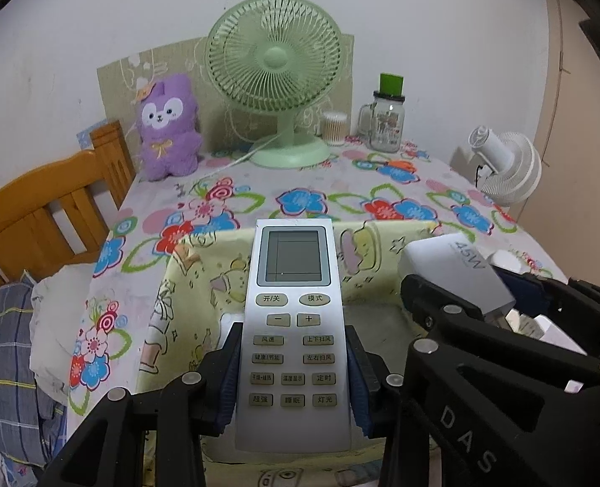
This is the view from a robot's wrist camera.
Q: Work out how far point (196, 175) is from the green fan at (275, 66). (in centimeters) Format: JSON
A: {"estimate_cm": 26.3}
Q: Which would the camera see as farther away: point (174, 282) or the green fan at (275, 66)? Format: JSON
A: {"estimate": "green fan at (275, 66)"}
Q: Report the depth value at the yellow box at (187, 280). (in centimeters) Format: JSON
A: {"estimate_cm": 16.4}
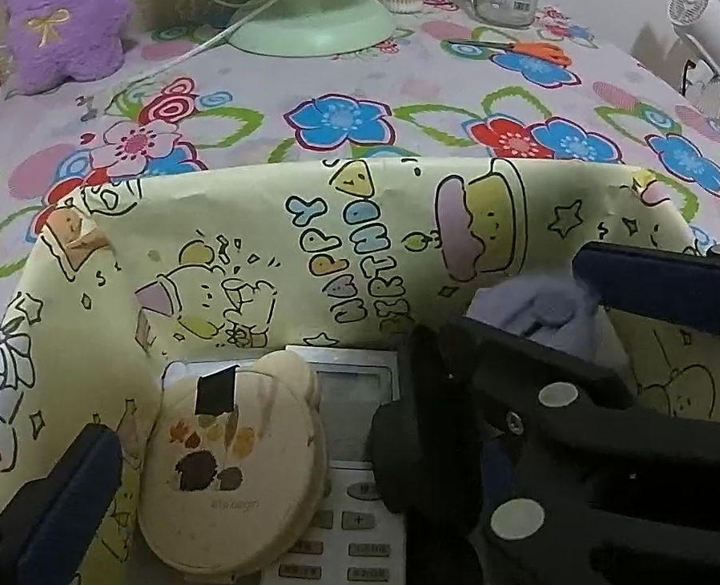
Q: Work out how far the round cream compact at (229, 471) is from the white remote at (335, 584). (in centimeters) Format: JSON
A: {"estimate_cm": 4.9}
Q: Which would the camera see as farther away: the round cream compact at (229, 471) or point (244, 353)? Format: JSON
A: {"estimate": "point (244, 353)"}
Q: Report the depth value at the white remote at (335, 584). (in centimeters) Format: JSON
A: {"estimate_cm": 12.8}
